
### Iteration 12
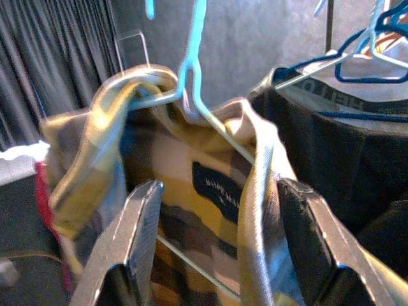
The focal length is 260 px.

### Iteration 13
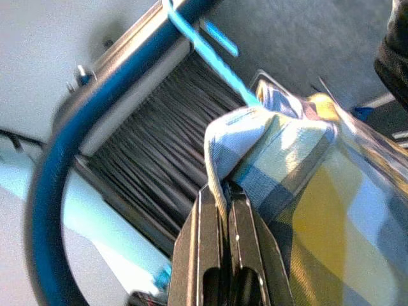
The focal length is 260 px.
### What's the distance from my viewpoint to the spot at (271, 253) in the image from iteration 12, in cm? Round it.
10 cm.

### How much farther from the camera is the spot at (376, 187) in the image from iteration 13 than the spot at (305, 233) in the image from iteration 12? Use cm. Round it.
4 cm.

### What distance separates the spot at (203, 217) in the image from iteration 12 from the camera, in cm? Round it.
18 cm.

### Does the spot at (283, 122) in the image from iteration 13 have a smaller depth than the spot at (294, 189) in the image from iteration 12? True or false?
False.

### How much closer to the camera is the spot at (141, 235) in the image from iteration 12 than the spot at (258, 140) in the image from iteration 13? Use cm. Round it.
4 cm.

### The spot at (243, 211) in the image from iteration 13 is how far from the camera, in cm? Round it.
8 cm.

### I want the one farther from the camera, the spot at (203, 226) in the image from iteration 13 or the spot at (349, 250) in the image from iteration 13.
The spot at (349, 250) in the image from iteration 13.

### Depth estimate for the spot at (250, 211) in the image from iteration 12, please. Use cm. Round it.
10 cm.

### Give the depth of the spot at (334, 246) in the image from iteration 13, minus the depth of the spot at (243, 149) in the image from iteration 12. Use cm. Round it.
-3 cm.

